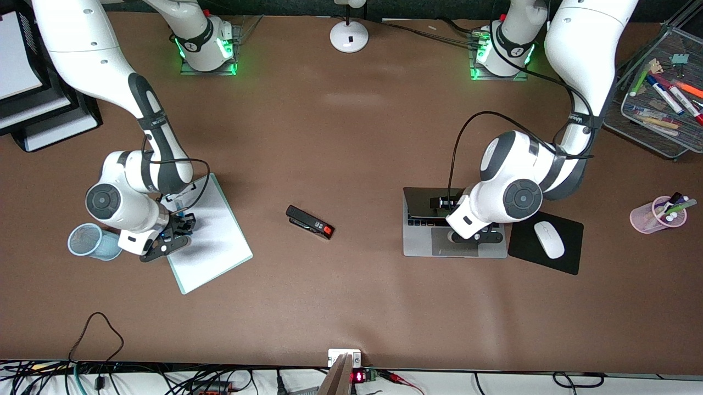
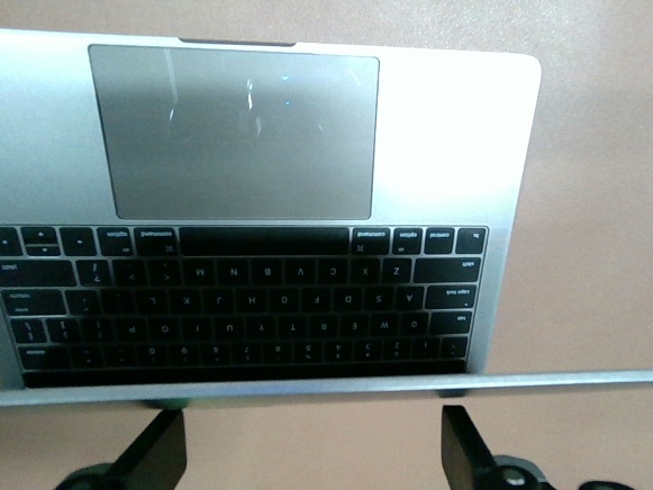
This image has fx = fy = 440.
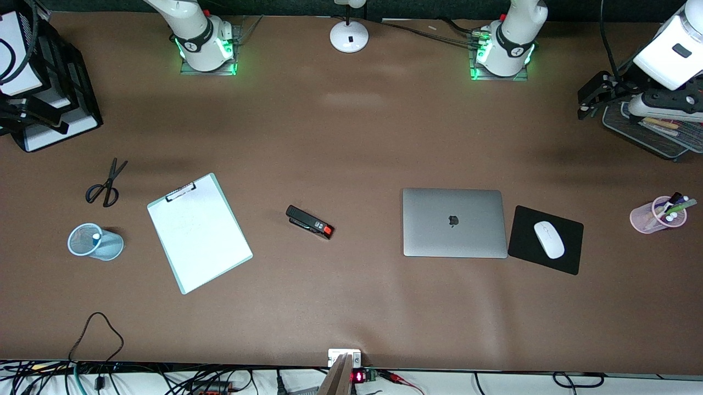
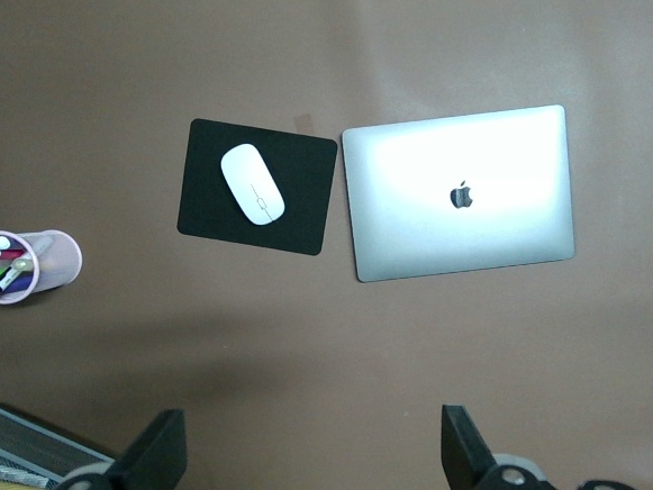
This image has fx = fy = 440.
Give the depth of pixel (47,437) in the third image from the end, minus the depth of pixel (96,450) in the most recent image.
-0.363 metres

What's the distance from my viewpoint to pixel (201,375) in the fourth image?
Roughly 0.636 metres

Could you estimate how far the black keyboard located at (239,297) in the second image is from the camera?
Roughly 0.253 metres

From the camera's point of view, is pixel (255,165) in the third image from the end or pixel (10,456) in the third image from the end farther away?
Pixel (10,456) in the third image from the end

